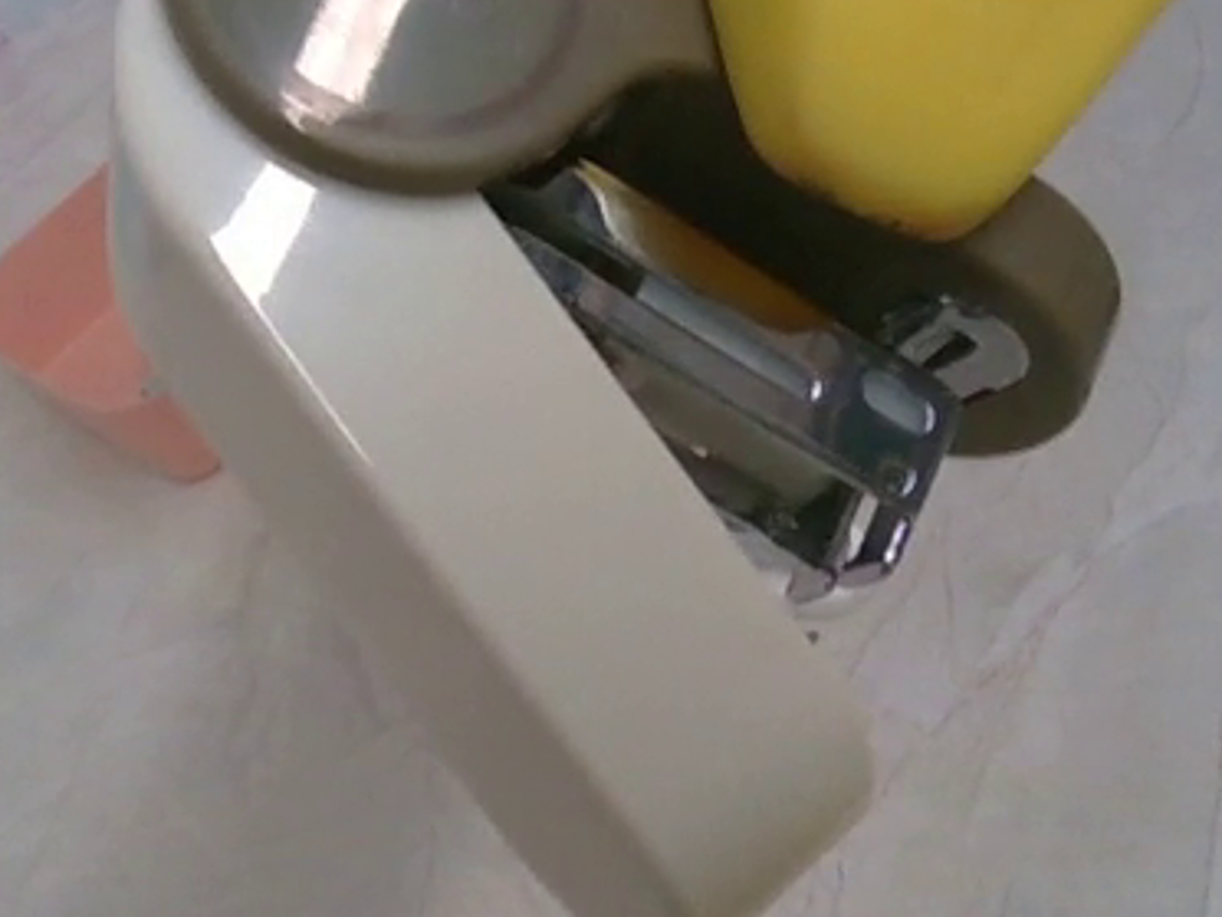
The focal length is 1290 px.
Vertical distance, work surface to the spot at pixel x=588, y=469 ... 0.23 m
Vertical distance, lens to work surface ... 0.28 m
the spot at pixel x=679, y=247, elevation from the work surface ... 0.23 m
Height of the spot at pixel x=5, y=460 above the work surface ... 0.00 m
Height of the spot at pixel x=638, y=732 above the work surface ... 0.22 m
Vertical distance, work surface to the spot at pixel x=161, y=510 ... 0.00 m
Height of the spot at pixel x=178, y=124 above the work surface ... 0.25 m
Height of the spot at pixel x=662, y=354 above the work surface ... 0.23 m
